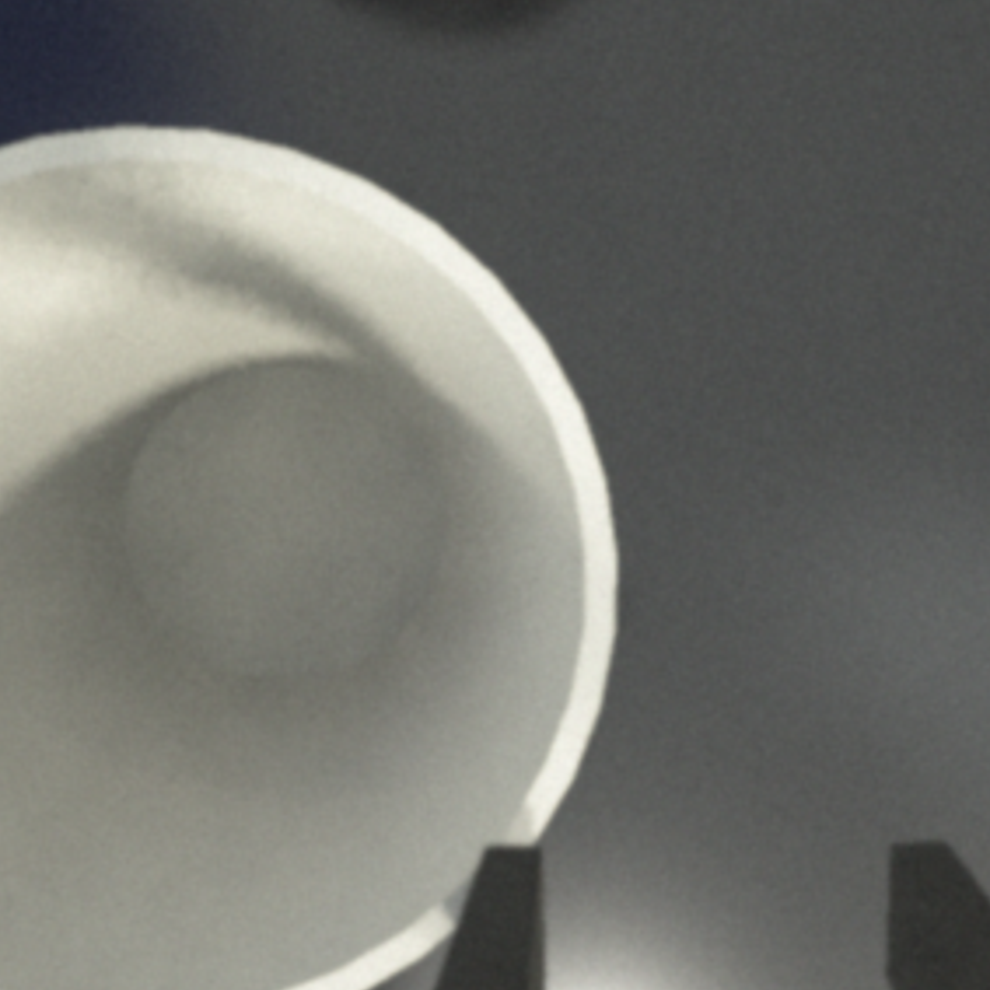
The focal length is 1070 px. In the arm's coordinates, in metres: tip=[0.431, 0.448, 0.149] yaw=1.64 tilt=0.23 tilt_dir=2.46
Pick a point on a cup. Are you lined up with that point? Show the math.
Cup: pixel (138, 585)
Going straight down, the gripper lands at: (582, 688)
Gap right in the image ≈ -0.080 m
Gap up in the image ≈ 0.024 m
Image right, in the arm's axes = (cos(yaw), sin(yaw)) = (cos(1.64), sin(1.64)) = (-0.069, 0.998)
Image up, in the arm's axes = (-sin(yaw), cos(yaw)) = (-0.998, -0.069)
Move = gap right · image right + gap up · image up = -0.080 · (-0.069, 0.998) + 0.024 · (-0.998, -0.069) = (-0.018, -0.081) m
Target = tip + move = (0.431, 0.448) + (-0.018, -0.081) = (0.413, 0.367) m
Distance to move = √((-0.018)² + (-0.081)²) = 0.083 m
Lined up (within 0.02 m)? 0.083 ≥ 0.02, so no
